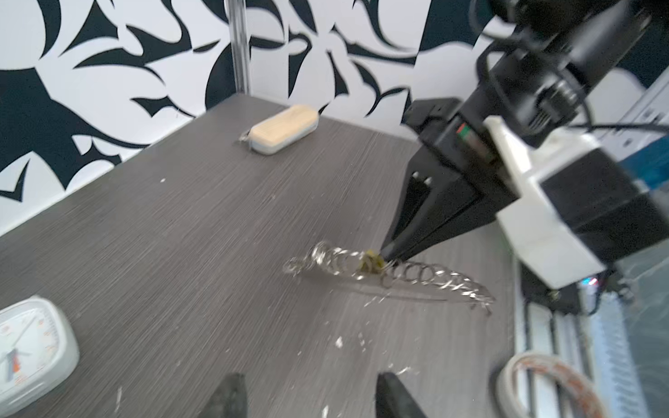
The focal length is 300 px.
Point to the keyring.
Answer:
(422,276)

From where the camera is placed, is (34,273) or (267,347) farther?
(34,273)

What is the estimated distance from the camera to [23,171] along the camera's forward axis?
449 mm

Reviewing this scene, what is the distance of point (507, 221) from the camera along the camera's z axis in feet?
0.490

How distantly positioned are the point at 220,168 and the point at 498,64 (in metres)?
0.507

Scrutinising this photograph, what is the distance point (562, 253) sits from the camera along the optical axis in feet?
0.435

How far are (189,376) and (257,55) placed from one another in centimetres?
78.6

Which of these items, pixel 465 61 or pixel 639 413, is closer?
pixel 639 413

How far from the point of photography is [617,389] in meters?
0.365

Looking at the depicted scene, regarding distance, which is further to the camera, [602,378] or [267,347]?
[602,378]

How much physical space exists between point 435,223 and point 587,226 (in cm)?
9.1

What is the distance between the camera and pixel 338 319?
1.262ft

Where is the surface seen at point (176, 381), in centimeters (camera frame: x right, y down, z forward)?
(-17.1, 17.5, 30.9)

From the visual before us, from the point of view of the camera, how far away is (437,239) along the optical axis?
0.715ft

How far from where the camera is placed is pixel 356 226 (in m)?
0.511

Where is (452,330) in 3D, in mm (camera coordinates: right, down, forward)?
(146, 144, 393)

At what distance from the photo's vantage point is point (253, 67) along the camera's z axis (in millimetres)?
872

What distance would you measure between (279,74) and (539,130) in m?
0.782
